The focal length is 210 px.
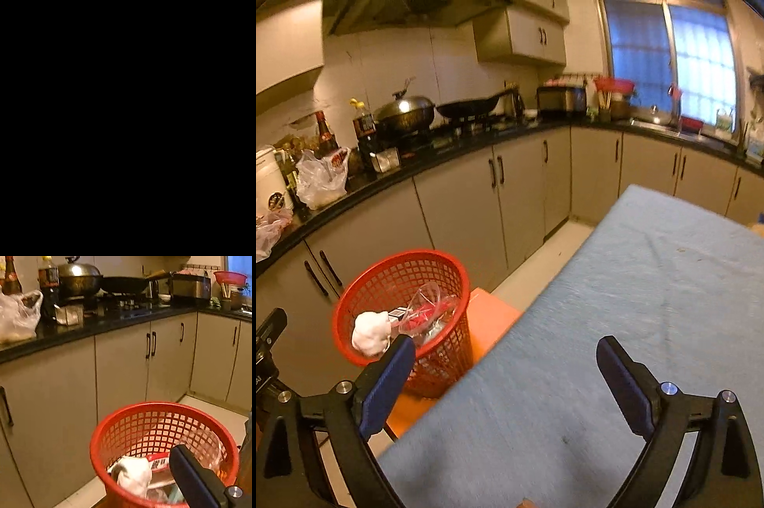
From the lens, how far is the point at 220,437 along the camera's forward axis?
0.30 metres

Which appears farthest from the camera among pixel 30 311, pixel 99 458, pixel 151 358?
pixel 151 358

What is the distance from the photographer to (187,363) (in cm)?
163.4

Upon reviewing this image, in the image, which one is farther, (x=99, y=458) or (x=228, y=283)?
(x=228, y=283)

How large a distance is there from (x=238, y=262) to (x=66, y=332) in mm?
2075

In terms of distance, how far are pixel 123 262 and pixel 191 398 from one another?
4.177ft

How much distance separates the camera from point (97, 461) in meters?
0.24

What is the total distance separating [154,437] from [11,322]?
447mm

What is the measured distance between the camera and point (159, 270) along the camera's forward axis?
1976 mm

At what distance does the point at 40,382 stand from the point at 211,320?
1391 millimetres

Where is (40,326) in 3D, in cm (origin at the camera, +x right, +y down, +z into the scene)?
(-29.1, -19.9, 68.0)

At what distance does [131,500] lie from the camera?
0.641 feet

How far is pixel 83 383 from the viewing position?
75.3 cm

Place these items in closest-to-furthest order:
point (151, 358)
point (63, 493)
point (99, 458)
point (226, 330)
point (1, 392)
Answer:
point (99, 458)
point (1, 392)
point (63, 493)
point (151, 358)
point (226, 330)

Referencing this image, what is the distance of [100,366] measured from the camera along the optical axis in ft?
2.63

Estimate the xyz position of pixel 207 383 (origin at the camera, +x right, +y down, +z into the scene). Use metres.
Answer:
(0.706, 0.012, 1.732)

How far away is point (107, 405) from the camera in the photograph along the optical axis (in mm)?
916

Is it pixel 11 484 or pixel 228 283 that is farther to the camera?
pixel 228 283

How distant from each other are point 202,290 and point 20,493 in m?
1.75

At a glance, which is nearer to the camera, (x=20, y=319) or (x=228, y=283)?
(x=20, y=319)

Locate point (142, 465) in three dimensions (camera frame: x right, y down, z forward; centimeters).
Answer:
(2.4, 10.9, 26.4)

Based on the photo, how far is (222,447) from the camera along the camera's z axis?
0.953 feet

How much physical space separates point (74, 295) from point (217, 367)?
124.3 cm
